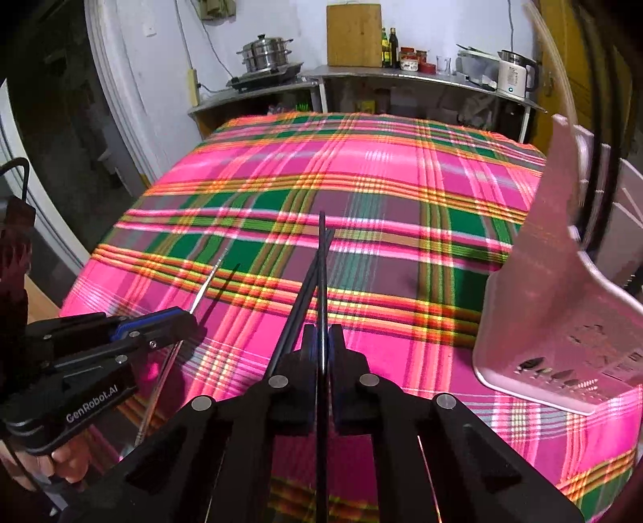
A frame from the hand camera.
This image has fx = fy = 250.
How far from the camera would you say the surface at x=443, y=105 is? 106.2 centimeters
How far from the camera would you say the surface at x=523, y=324 is? 8.7 centimeters
How far from the camera would you say the surface at x=291, y=292 is? 18.6 centimeters
How far from the camera would you say the surface at x=280, y=329 is? 16.7 centimeters
How far from the camera would you say the surface at x=266, y=351 is? 15.8 centimeters
